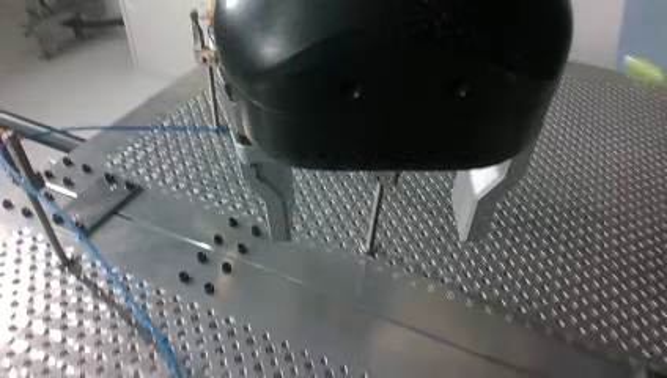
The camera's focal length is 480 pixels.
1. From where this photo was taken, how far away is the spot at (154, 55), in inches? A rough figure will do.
78
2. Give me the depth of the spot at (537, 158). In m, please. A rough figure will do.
0.70
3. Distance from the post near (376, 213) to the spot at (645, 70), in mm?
770
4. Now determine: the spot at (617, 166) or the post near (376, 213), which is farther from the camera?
spot at (617, 166)
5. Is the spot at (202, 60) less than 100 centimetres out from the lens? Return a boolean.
true
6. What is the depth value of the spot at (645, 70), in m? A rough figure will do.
0.95
